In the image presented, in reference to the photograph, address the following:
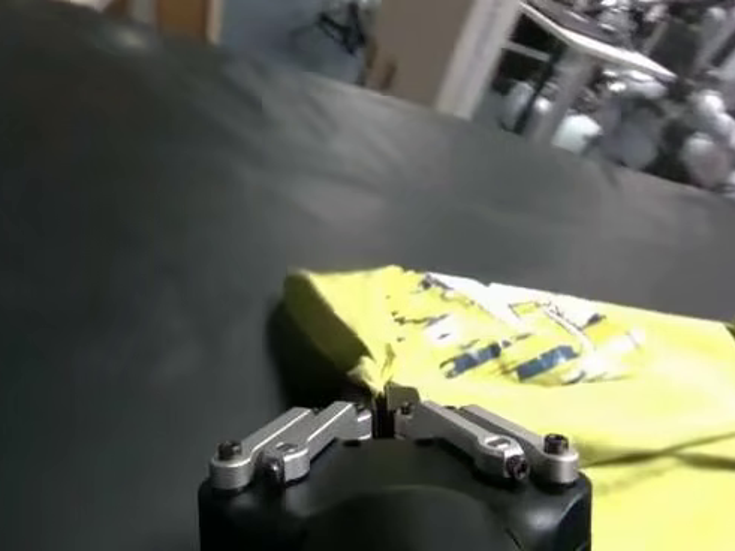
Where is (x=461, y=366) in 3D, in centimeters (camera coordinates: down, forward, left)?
(5.1, 27.7, -5.3)

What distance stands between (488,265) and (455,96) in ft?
3.09

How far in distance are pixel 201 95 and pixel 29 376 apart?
0.29 meters

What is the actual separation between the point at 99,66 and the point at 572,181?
50.6 cm

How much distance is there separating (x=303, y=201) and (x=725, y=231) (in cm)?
61.1

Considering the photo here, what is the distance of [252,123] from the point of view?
415 mm

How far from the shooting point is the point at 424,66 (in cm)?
131.4

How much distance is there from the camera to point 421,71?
133.1 centimetres

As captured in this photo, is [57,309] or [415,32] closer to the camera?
[57,309]

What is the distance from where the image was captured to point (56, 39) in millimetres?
395

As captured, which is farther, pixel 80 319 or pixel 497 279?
pixel 497 279

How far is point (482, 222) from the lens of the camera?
436 millimetres

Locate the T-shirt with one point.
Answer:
(598, 390)

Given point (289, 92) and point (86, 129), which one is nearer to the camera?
point (86, 129)

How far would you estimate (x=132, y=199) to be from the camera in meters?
0.30

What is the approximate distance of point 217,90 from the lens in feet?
1.42

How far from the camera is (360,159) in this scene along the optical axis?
0.44m

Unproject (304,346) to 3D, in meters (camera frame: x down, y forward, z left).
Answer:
(0.039, 0.270, 0.035)
